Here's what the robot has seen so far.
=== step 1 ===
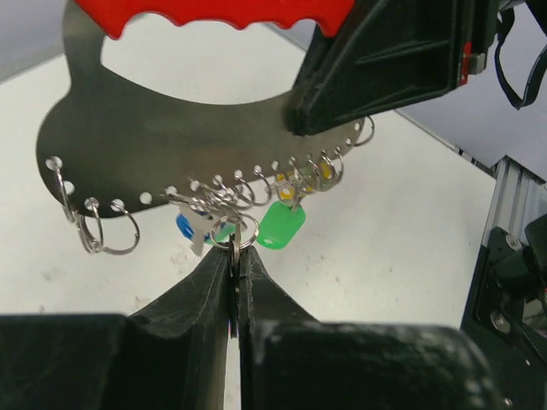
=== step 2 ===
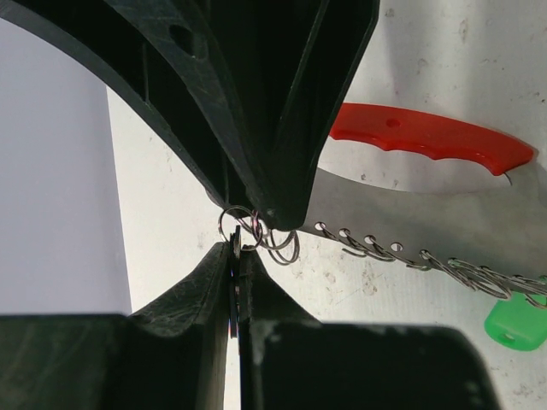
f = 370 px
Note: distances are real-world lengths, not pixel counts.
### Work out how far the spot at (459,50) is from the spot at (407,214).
9 cm

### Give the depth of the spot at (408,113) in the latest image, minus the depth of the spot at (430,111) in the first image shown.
-59 cm

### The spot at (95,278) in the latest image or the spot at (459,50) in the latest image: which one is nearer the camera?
the spot at (459,50) in the latest image

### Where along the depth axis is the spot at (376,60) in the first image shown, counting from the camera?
16 cm

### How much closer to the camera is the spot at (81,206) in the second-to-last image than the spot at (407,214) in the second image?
3 cm

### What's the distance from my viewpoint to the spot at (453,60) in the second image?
19 cm

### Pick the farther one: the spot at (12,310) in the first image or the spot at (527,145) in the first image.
the spot at (527,145) in the first image

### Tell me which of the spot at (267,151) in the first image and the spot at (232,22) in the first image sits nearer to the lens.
the spot at (232,22) in the first image

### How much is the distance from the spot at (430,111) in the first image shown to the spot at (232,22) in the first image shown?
76 cm

